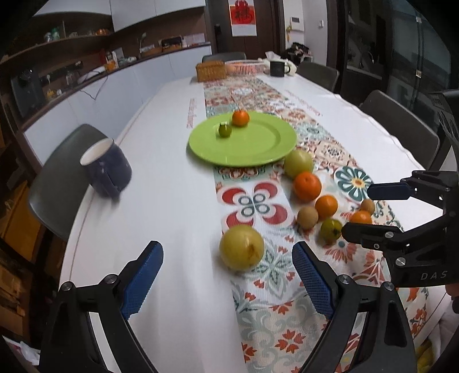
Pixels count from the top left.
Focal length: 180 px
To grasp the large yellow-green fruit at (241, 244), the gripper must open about 45mm.
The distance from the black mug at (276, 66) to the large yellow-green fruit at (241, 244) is 1000mm.
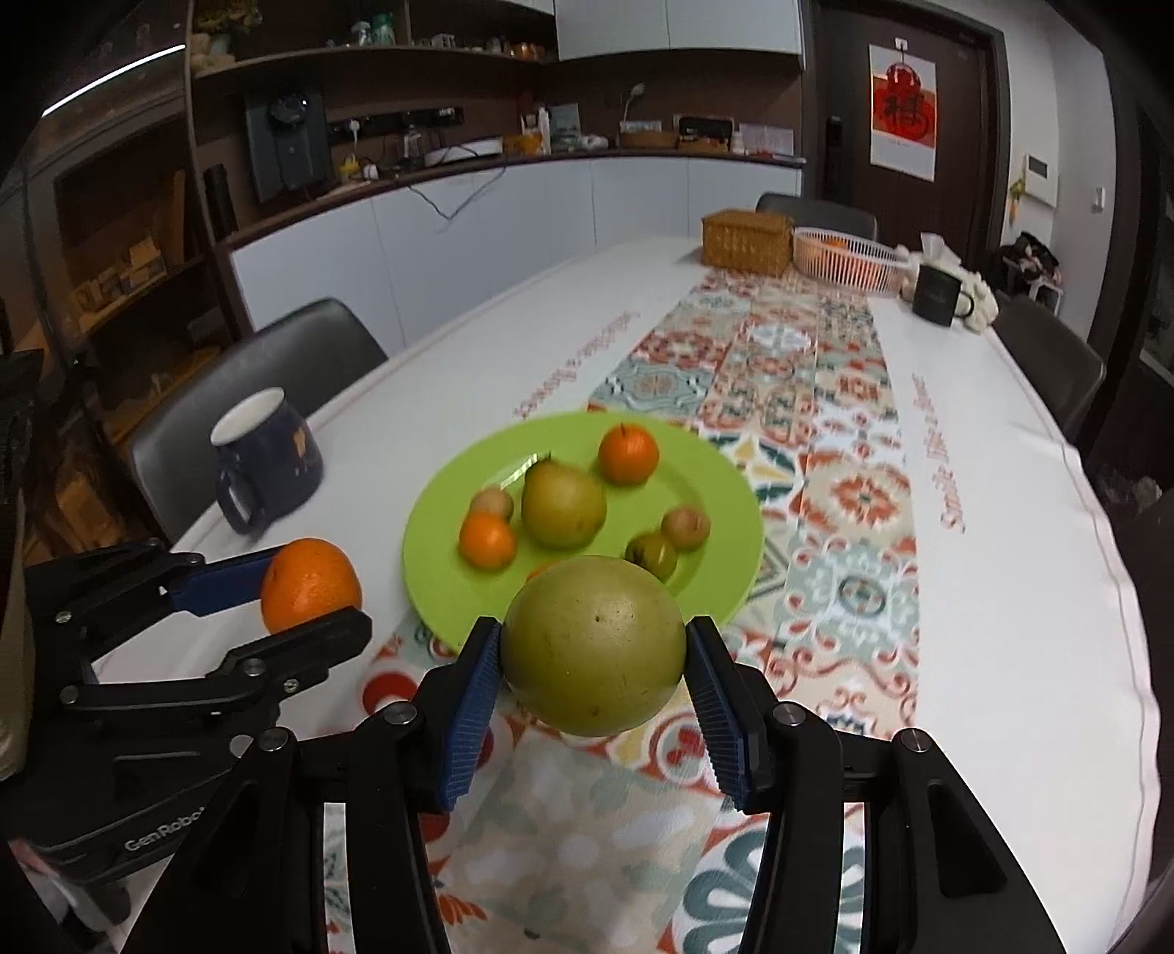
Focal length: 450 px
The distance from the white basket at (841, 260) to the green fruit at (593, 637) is 848mm.
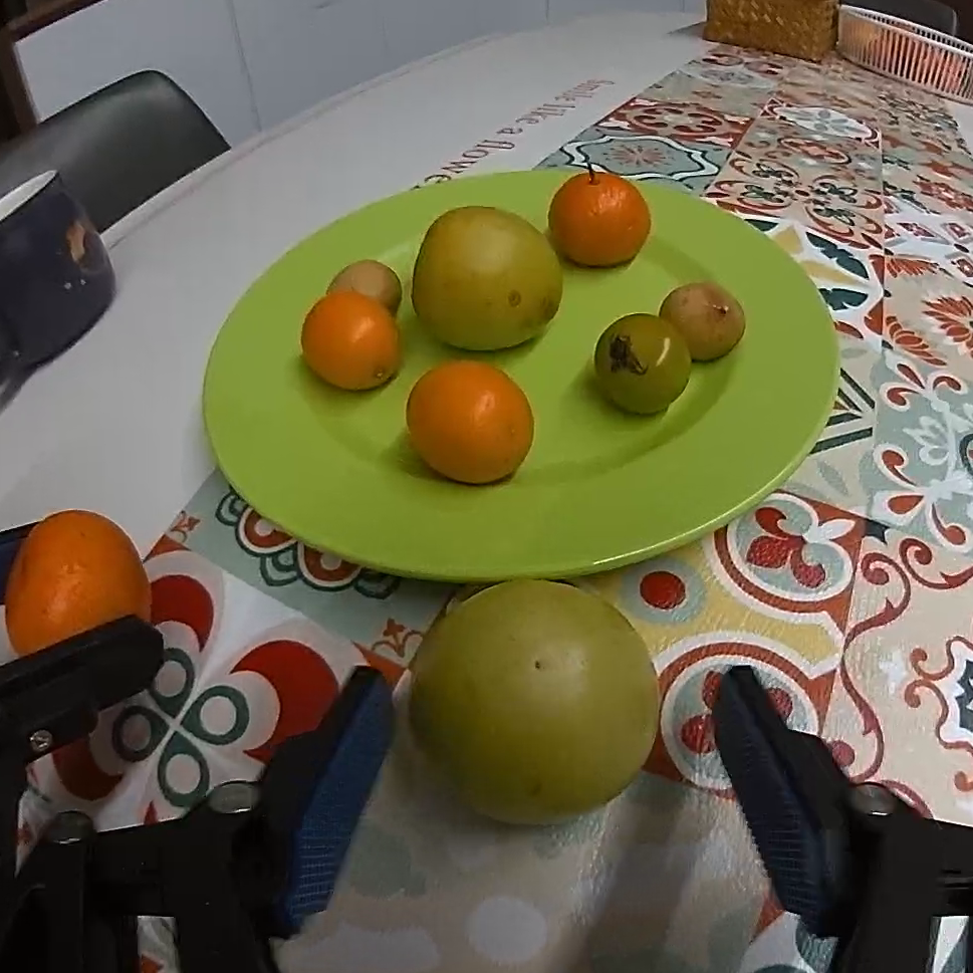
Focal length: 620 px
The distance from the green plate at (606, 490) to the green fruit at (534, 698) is 71mm.
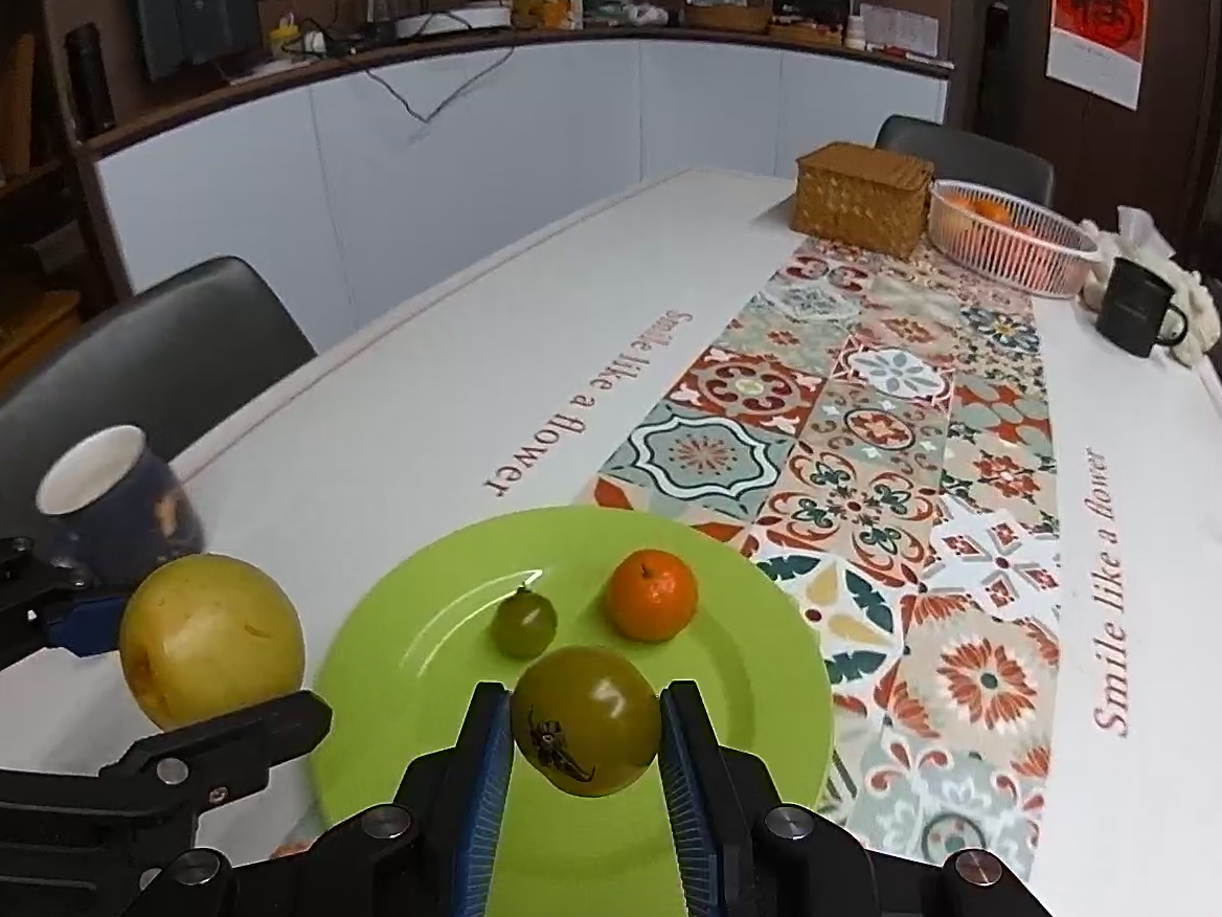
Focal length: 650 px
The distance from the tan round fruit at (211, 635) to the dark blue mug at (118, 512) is 222mm.
